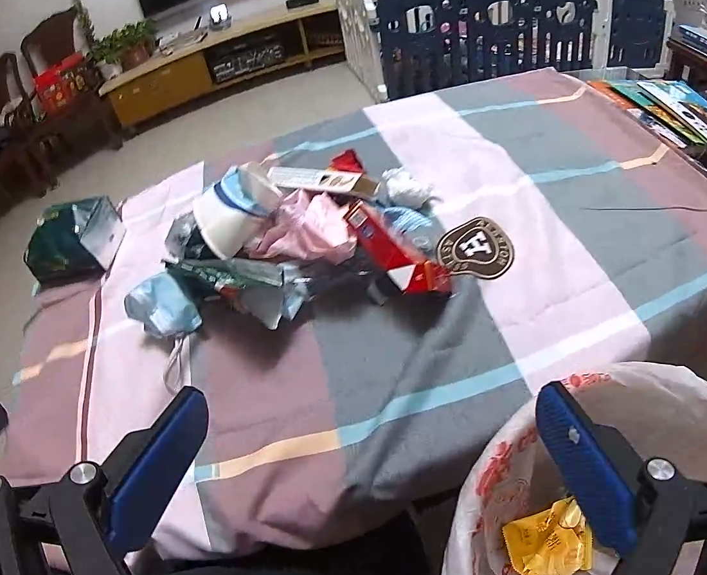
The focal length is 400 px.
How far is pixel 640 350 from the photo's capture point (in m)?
0.28

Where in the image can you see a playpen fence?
(509, 19)

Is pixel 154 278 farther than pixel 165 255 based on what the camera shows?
No

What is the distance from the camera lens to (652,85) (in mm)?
494

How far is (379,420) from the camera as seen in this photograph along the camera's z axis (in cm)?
28.1

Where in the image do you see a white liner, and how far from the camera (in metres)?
(670, 392), 0.236 metres

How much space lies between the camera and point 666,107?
0.45m

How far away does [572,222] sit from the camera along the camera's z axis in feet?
1.24

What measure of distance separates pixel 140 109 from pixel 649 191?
2418 mm

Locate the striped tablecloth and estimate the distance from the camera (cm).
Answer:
(265,373), 32.8 cm

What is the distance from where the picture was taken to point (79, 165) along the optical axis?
203.1 cm

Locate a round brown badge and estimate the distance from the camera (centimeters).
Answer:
[475, 247], 37.3 centimeters

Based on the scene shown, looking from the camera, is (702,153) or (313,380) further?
(702,153)

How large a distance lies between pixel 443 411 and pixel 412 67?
1.56m

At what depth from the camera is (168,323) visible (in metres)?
0.34

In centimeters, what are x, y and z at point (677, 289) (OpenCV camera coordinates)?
(32.2, 0.5, 29.7)

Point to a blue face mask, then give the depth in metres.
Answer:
(163, 305), 0.349 metres

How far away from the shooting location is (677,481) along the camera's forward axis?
0.05 meters

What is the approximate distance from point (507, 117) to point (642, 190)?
24.2 cm

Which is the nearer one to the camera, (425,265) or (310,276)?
(425,265)

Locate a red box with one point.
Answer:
(393, 257)

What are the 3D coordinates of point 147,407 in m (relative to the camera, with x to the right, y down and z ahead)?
(-0.192, 0.112, 0.321)

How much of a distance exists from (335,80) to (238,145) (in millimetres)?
724
